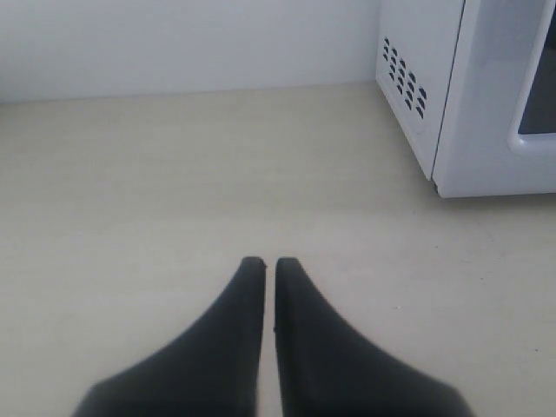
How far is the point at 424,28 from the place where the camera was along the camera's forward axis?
0.392 meters

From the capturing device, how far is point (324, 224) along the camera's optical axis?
39.1 centimetres

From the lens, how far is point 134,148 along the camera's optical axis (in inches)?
20.84

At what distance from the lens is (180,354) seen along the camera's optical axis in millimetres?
68

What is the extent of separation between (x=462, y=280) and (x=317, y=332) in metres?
0.288

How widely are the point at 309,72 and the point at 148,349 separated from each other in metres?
0.456

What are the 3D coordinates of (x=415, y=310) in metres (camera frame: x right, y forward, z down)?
(0.100, 0.310, 0.087)

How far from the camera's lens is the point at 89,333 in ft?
1.032

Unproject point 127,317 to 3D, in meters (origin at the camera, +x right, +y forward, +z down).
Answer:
(-0.112, 0.323, 0.096)

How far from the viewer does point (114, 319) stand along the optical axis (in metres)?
0.323

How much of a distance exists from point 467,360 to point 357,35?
0.453 metres

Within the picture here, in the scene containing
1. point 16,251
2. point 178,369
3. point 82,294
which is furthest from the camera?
point 16,251

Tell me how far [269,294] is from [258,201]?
31.7cm

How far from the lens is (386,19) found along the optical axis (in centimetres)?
53.1

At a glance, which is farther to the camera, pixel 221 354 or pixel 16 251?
pixel 16 251

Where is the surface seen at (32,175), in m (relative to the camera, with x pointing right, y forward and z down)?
(-0.281, 0.497, -0.016)

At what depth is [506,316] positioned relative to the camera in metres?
0.300

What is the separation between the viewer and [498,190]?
0.371 meters

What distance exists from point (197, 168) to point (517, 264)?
32.5cm

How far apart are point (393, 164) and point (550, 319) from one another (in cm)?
21.1

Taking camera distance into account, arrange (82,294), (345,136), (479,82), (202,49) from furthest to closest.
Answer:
(202,49) → (345,136) → (82,294) → (479,82)

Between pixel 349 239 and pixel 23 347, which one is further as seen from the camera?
pixel 349 239

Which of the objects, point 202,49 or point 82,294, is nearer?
point 82,294
